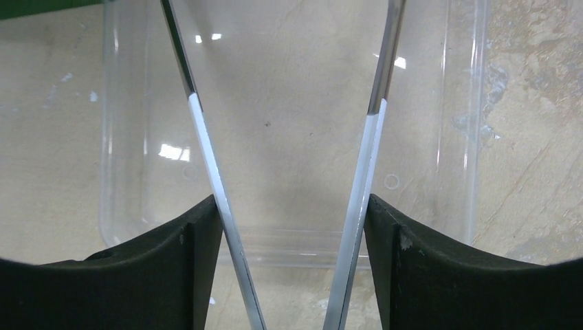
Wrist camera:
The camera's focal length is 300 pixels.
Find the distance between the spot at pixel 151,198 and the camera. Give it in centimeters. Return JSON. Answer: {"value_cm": 20.7}
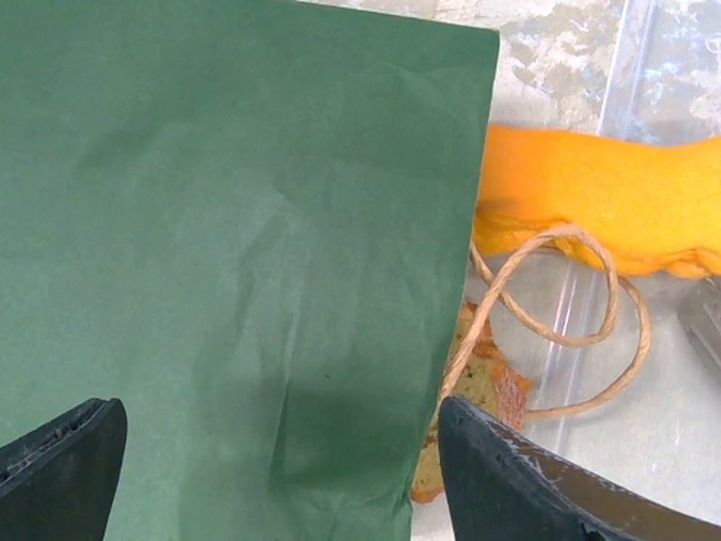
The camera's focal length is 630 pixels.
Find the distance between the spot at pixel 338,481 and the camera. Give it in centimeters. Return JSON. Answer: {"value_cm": 20.0}
